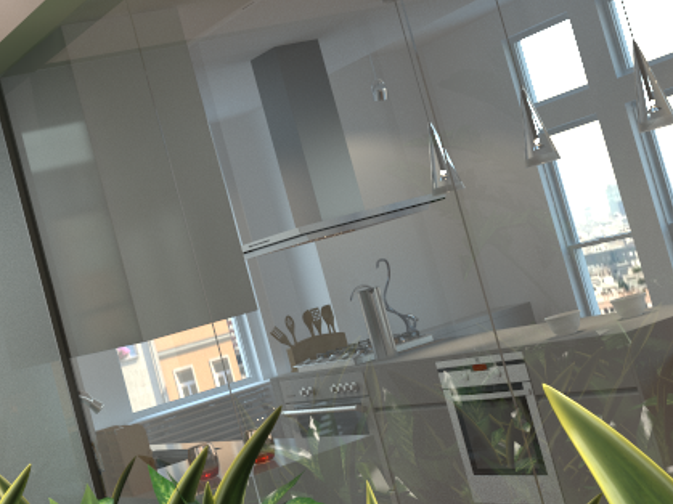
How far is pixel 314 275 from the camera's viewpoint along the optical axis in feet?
10.6

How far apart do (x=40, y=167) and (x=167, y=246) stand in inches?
35.5

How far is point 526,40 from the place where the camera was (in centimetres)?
244

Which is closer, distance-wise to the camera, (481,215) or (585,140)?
(585,140)

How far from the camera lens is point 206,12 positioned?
3.39 metres

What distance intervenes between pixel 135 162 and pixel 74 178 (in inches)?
19.0

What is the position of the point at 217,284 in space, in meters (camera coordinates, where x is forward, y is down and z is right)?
(3.67, 0.08, -0.31)

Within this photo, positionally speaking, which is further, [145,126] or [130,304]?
[130,304]

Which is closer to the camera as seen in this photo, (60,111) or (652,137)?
(652,137)

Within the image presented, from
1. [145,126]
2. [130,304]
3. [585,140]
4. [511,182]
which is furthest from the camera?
[130,304]

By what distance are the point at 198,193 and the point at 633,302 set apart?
1.54 m

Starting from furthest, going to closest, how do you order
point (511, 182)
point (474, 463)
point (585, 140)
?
1. point (474, 463)
2. point (511, 182)
3. point (585, 140)

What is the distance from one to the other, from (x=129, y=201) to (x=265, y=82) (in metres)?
0.94

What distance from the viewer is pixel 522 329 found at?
264 centimetres

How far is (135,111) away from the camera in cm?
386

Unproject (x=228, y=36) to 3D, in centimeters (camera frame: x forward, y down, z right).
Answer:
(332, -51, -25)

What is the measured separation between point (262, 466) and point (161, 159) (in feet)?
2.78

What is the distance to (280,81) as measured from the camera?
317 cm

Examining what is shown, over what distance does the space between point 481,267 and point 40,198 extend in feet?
7.58

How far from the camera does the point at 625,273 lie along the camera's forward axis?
93.4 inches

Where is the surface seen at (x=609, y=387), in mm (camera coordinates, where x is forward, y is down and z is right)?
(2474, 229, 463)

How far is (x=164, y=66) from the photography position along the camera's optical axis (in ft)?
12.0

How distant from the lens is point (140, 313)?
414cm
